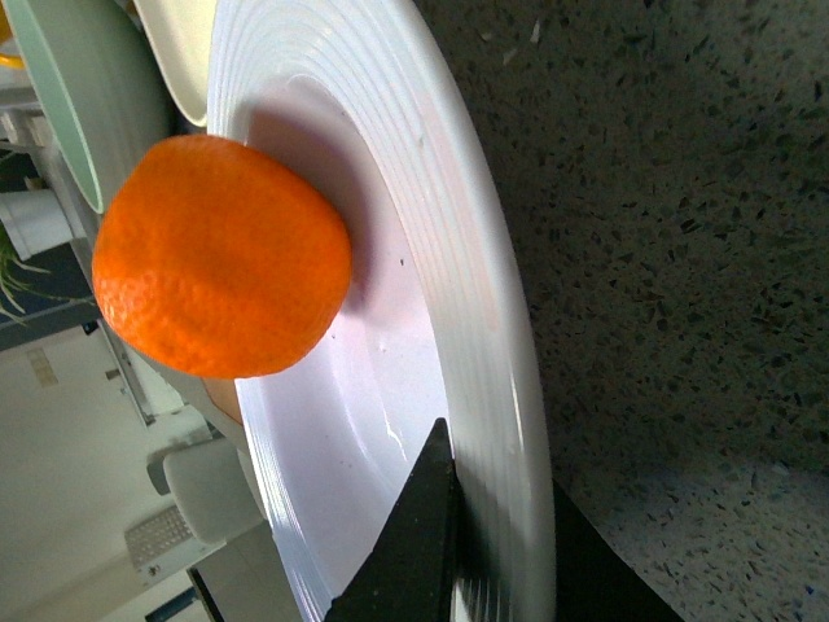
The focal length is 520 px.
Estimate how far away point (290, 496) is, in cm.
20.4
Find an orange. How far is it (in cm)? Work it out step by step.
Position in the image: (223, 255)
Edge pixels: (111, 203), (329, 322)
Size in pixels = sqrt((329 - 111)^2 + (322 - 203)^2) = 248 px
Physical size: about 6.5 cm
Depth = focal length * physical size / size in pixels = 520 * 6.5 / 248 = 13.6 cm
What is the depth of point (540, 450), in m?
0.061
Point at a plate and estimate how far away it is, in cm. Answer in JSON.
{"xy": [338, 87], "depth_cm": 9.7}
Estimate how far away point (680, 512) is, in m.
0.115
